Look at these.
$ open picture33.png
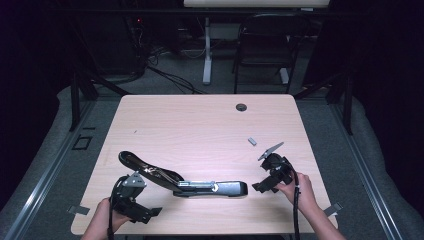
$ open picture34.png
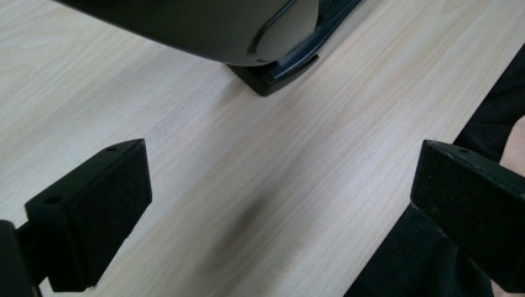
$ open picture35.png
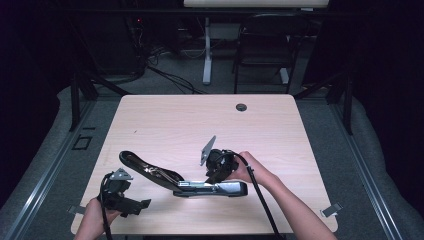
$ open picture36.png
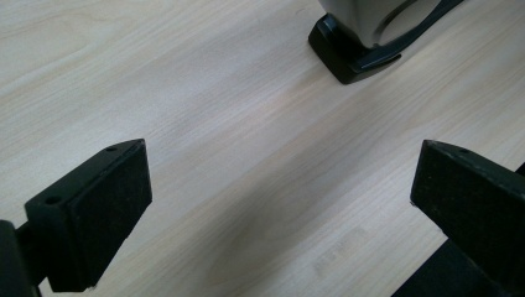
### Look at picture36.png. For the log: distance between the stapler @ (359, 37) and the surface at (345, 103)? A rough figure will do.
Approximately 0.07 metres.

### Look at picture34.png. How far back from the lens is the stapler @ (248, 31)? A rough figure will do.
Somewhere near 0.09 metres.

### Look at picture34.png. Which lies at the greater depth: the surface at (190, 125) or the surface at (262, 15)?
the surface at (190, 125)

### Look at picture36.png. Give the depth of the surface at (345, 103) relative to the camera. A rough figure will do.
About 0.18 metres.

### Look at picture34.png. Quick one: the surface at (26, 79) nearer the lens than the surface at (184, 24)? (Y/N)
N.

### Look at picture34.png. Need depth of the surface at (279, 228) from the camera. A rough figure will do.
It's 0.16 metres away.

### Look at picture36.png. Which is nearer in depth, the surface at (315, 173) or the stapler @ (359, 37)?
the stapler @ (359, 37)

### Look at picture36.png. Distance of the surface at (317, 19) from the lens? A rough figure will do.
I'd say 0.19 metres.

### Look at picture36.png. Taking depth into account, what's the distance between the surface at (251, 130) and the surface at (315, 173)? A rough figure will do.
Approximately 0.05 metres.

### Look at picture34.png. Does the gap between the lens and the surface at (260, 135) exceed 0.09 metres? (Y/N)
Y.

